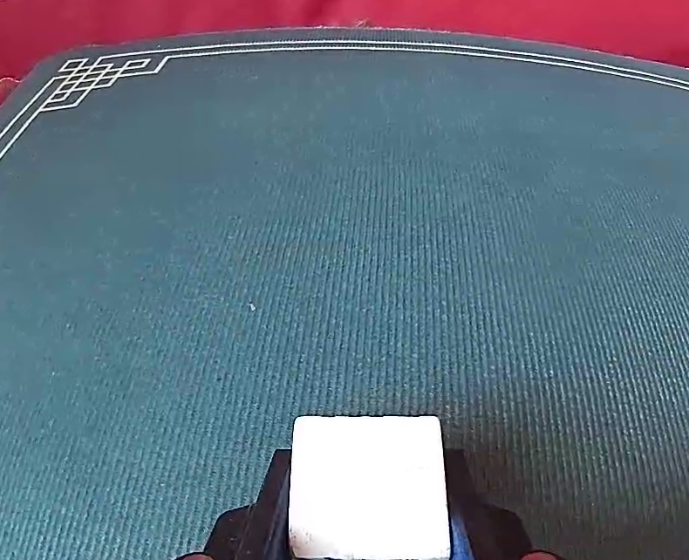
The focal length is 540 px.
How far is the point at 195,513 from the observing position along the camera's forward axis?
4.82 inches

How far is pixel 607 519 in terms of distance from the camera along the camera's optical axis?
0.117 metres

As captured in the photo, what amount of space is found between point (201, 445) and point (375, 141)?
156 mm

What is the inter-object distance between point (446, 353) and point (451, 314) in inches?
0.61

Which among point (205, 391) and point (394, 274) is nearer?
point (205, 391)

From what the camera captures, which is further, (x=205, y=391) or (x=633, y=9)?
(x=633, y=9)

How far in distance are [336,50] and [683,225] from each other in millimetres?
226

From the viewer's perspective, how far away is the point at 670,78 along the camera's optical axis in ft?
1.041

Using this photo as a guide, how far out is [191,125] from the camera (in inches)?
10.02

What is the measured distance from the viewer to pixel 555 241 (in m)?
0.191

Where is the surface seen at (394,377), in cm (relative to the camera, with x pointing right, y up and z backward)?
(1.4, -2.8, -15.1)

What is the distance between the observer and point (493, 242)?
190mm

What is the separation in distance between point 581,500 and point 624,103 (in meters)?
0.251

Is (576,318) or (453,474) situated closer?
(453,474)

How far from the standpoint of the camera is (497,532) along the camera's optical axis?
0.282 feet

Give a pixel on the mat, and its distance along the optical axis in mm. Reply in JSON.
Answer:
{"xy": [108, 280], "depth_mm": 181}

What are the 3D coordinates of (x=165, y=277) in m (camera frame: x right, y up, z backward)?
(-0.062, 0.001, -0.180)

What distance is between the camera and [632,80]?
1.002 ft
